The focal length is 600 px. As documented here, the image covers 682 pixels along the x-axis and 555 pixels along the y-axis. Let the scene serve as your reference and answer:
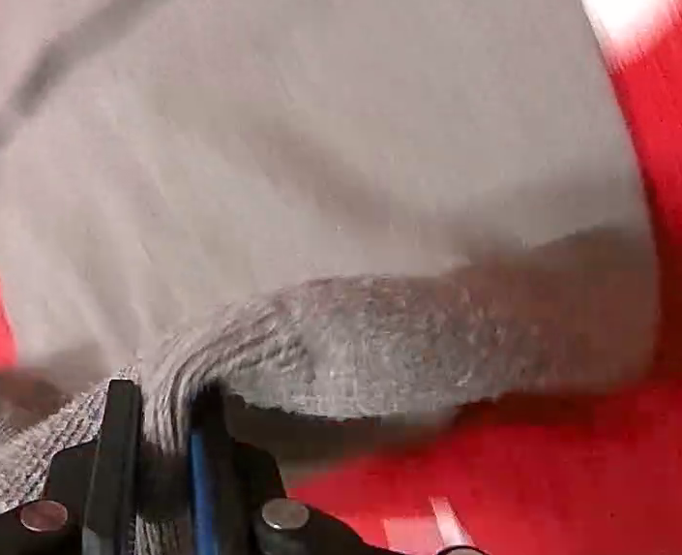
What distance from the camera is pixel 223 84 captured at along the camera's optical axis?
0.686 feet

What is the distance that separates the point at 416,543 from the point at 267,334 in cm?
12.6

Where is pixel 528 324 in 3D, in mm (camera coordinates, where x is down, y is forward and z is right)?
(11, 131, 43)

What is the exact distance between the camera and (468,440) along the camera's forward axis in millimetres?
183

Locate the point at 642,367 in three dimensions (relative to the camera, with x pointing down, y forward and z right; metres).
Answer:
(0.023, 0.142, 0.082)

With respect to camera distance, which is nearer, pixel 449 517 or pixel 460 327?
pixel 460 327

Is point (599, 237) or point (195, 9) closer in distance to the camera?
point (599, 237)

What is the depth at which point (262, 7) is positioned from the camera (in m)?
0.197

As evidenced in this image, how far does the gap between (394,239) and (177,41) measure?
0.403ft

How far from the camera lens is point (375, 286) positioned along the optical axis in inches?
4.75

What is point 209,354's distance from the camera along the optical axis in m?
0.109

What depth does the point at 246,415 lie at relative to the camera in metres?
0.116

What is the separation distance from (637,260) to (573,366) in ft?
0.100

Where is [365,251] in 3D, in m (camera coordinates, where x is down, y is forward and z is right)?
(-0.008, 0.185, 0.008)

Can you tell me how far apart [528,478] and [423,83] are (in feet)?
0.400

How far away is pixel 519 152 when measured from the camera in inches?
6.10

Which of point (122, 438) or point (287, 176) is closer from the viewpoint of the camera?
point (122, 438)

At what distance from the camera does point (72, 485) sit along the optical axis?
0.084 m

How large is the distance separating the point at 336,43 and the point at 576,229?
0.313 feet

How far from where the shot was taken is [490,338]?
125mm

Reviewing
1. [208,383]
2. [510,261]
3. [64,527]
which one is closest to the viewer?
[64,527]

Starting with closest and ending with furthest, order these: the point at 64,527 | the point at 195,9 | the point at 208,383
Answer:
the point at 64,527 < the point at 208,383 < the point at 195,9

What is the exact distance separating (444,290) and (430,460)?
87 millimetres
